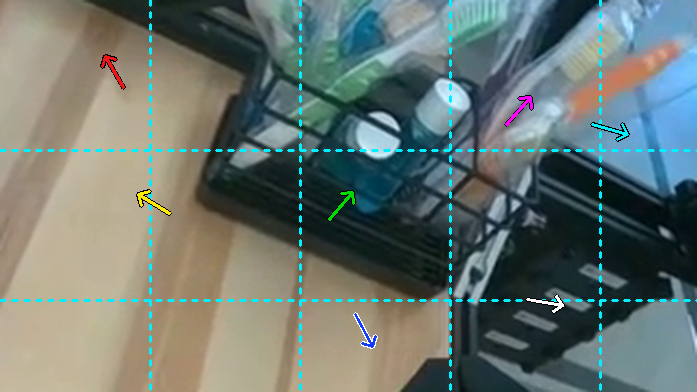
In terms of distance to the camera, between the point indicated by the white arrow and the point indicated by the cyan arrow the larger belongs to the point indicated by the cyan arrow.
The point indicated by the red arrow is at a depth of 16.3in.
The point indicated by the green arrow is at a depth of 15.3in.
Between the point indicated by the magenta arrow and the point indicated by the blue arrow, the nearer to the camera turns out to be the point indicated by the magenta arrow.
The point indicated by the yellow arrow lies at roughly 14.6in from the camera.
